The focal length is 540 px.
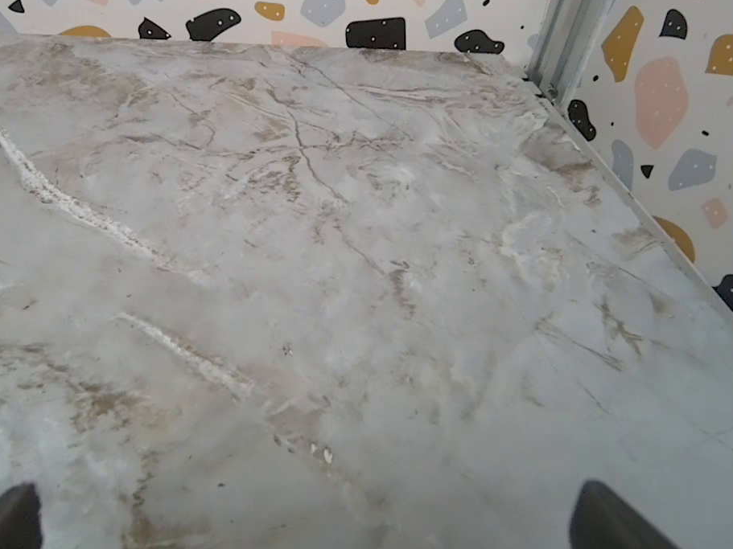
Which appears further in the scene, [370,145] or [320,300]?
[370,145]

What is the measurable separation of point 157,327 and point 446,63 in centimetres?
34.1

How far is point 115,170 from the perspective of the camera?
295 millimetres

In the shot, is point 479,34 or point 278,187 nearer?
point 278,187

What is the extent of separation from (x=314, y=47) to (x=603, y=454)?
35.5 cm

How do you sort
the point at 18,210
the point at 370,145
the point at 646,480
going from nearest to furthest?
1. the point at 646,480
2. the point at 18,210
3. the point at 370,145

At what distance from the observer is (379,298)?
26.6 cm

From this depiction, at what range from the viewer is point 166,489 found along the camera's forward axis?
0.189 m

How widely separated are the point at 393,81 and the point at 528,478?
298 millimetres

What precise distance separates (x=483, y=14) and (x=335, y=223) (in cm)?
29.4

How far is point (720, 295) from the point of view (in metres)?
0.388

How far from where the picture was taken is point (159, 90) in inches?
14.14

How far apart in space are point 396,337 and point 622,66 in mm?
342

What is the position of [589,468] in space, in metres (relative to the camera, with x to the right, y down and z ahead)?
(0.083, 0.067, 0.228)

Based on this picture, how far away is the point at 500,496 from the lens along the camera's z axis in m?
0.213

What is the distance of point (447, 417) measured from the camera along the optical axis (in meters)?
0.231

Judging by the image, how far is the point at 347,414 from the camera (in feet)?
0.729

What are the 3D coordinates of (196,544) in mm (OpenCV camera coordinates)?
(-56, 80, 181)

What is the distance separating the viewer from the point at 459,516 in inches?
8.06

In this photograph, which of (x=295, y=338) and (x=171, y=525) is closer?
(x=171, y=525)

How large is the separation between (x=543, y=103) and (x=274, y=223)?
284 millimetres

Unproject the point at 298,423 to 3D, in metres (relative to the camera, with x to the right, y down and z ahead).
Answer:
(-0.027, 0.052, 0.215)

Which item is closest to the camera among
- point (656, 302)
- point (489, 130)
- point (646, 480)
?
point (646, 480)
